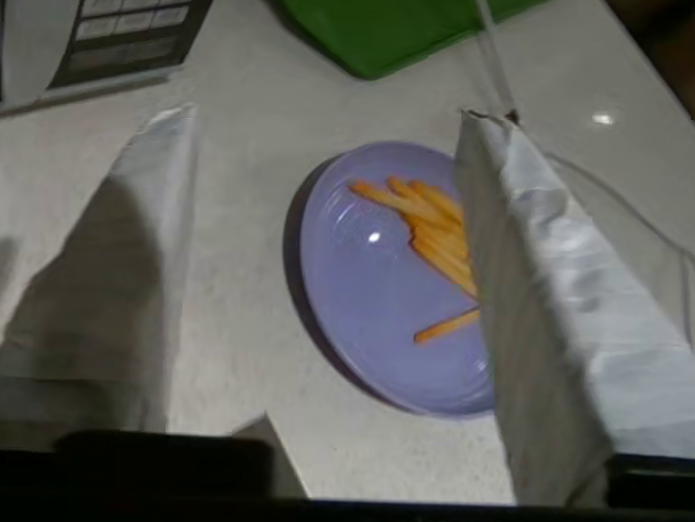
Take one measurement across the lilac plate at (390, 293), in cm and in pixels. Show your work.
Physical span ≈ 18.0 cm
Endpoints: (364, 146), (411, 411)
Span in the image = √((411 - 364)² + (411 - 146)²) = 269 px
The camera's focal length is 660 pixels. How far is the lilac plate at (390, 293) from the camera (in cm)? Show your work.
Depth = focal length · physical span / span in the image = 660 · 18.0 / 269 = 44.2 cm
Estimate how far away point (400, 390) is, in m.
0.42
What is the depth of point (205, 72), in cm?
48.9
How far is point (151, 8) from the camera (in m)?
0.38
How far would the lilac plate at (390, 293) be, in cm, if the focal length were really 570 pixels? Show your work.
Depth = focal length · physical span / span in the image = 570 · 18.0 / 269 = 38.1 cm
